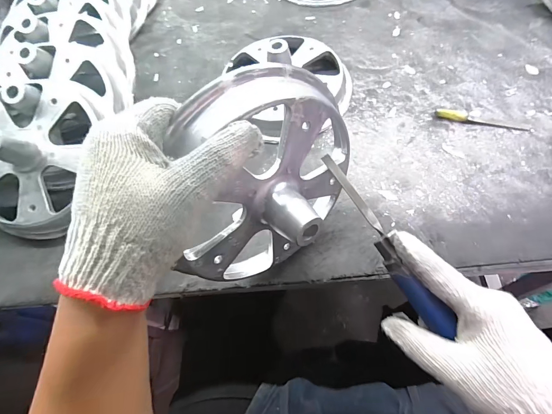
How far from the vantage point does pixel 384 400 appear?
0.427 meters

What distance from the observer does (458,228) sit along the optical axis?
0.370m

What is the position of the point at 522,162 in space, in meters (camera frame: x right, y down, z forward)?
(0.323, -0.059, 0.396)

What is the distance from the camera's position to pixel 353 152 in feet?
1.449

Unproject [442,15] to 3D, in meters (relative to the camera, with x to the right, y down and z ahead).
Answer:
(0.297, -0.340, 0.546)

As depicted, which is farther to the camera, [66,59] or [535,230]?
[66,59]

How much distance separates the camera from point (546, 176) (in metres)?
0.382

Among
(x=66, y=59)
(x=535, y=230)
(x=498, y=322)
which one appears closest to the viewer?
(x=498, y=322)

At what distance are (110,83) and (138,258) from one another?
14.44 inches

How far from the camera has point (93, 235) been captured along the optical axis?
19.3 cm

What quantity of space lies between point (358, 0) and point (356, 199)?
488mm

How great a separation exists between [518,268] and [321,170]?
10.14 inches

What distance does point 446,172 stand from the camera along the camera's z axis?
0.405 metres

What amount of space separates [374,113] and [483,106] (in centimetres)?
15.7

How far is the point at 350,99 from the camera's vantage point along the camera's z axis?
1.587 ft

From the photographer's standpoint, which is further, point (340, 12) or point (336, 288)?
point (336, 288)

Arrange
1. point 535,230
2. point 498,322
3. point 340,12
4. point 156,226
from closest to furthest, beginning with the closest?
point 156,226
point 498,322
point 535,230
point 340,12

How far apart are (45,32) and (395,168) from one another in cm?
55.2

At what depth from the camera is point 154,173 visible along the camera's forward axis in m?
0.198

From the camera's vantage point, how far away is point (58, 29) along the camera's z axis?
49.9 centimetres

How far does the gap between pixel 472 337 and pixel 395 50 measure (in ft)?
1.524

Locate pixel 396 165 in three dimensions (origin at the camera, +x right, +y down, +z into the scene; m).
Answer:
(0.165, -0.056, 0.421)

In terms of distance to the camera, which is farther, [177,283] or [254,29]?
[254,29]
